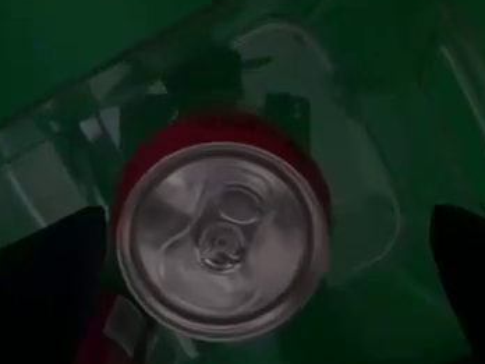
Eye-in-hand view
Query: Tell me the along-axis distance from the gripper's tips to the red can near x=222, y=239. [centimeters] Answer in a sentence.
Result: The gripper's remaining advance to be level with the red can near x=222, y=239 is 2.0 cm.
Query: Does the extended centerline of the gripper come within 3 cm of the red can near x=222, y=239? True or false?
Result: True.
